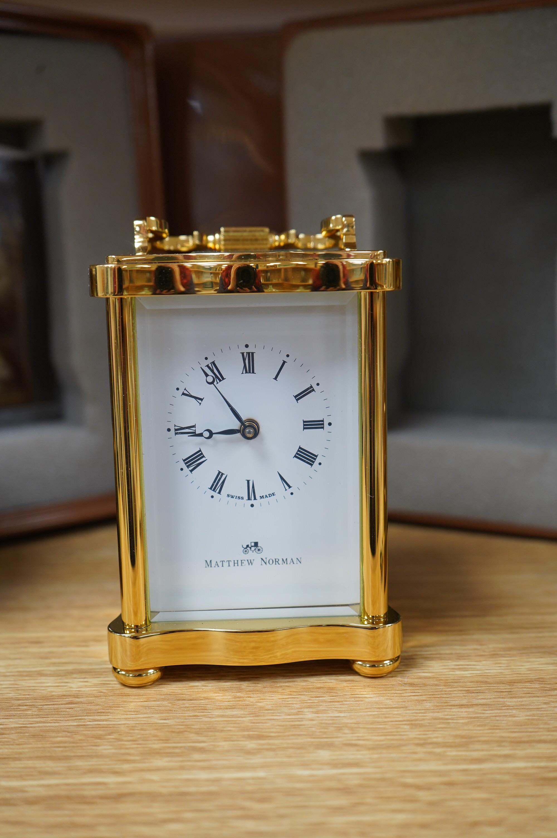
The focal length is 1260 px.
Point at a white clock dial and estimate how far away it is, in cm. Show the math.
Pixel: (251, 455)
Opposite edges: (246, 294), (254, 616)
Span in pixels = sqrt((254 - 246)**2 + (616 - 294)**2) = 322 px
Real span ~ 8.5 cm
Depth = focal length * real span / span in pixels = 1260 * 8.5 / 322 = 33.3 cm
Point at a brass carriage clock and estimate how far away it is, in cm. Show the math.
Pixel: (248, 450)
Opposite edges: (244, 229), (254, 661)
Span in pixels = sqrt((254 - 244)**2 + (661 - 229)**2) = 432 px
Real span ~ 11.4 cm
Depth = focal length * real span / span in pixels = 1260 * 11.4 / 432 = 33.2 cm
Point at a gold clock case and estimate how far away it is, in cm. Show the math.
Pixel: (250, 635)
Opposite edges: (244, 236), (254, 662)
Span in pixels = sqrt((254 - 244)**2 + (662 - 236)**2) = 426 px
Real span ~ 11.1 cm
Depth = focal length * real span / span in pixels = 1260 * 11.1 / 426 = 32.8 cm
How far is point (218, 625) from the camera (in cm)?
33.4
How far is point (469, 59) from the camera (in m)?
0.424
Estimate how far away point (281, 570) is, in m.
0.337
